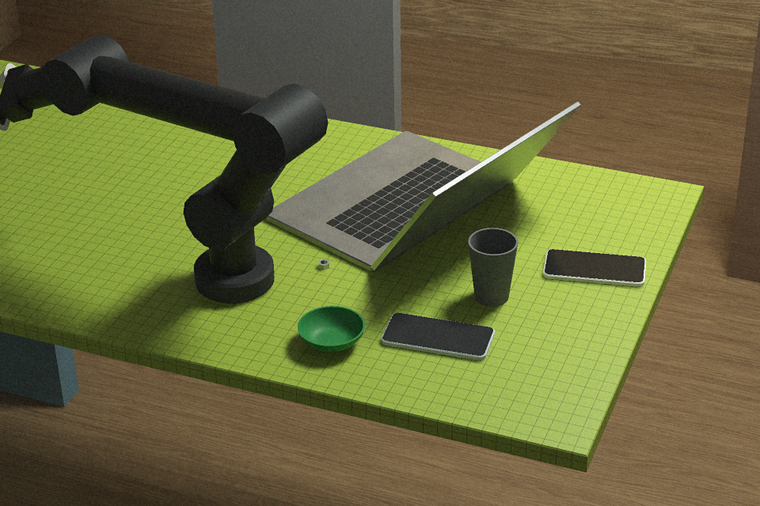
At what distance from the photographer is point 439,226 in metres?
2.525

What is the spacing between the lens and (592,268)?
243.3cm

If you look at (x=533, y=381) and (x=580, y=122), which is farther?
(x=580, y=122)

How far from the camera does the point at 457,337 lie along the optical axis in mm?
2294

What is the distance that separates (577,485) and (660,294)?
0.840 metres

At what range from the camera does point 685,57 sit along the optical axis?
15.106 ft

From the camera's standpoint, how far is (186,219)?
2.350 metres

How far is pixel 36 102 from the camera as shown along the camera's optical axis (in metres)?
2.477

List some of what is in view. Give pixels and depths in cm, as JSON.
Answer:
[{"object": "cup", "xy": [492, 265], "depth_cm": 231.8}, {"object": "phone", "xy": [594, 267], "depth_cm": 243.5}]

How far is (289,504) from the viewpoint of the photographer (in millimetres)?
3131

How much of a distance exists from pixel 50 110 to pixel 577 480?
123.6 cm

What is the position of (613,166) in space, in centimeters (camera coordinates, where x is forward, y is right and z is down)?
(416.3, 60.0, -22.3)

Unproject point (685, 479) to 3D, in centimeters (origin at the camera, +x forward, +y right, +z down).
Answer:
(317.0, 59.8, 44.5)

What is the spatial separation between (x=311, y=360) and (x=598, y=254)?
1.619 feet

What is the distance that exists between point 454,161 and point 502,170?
216mm

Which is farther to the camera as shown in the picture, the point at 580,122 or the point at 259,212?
the point at 580,122

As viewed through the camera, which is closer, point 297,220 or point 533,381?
point 533,381

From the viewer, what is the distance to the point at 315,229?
2.528 m
